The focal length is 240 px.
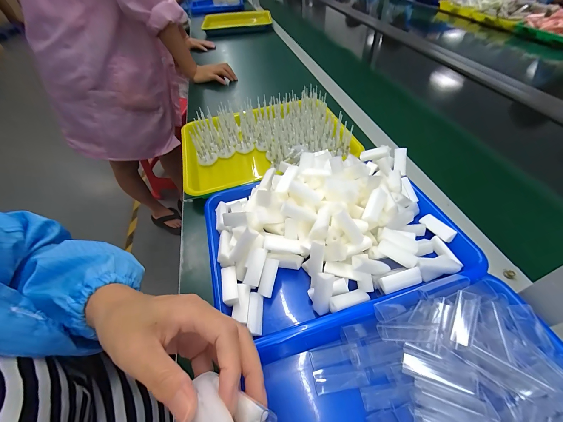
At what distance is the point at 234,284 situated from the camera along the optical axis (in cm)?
30.4

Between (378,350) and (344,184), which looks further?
(344,184)

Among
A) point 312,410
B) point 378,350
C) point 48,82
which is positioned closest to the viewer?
point 312,410

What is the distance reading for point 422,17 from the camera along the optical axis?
139.4 centimetres

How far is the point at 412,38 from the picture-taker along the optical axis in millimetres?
1308

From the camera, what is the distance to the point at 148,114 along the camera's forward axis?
782mm

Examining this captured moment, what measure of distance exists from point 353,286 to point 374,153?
0.236 metres

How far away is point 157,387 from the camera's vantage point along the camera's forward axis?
0.165 m

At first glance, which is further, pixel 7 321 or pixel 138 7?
pixel 138 7

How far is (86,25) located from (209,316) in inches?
32.91

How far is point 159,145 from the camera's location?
85.3 centimetres

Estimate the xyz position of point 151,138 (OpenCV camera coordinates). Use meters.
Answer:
(-0.438, -0.245, 0.817)

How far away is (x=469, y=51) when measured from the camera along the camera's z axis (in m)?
1.322

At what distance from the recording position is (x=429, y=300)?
0.259 meters

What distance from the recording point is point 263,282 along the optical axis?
29.8 cm

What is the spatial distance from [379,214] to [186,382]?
26.9 cm

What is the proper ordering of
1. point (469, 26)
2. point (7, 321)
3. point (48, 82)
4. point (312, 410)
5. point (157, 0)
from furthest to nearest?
point (469, 26) > point (48, 82) > point (157, 0) > point (312, 410) > point (7, 321)

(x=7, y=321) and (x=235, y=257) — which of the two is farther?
(x=235, y=257)

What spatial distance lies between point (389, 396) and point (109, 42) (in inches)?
36.83

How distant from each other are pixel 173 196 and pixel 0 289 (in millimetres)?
1268

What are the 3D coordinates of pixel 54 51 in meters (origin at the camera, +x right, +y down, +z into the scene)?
(-0.589, -0.412, 0.627)

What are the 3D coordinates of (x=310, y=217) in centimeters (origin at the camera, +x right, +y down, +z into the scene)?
(3.8, 0.9, 31.8)

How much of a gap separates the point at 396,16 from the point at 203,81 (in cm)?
187.6
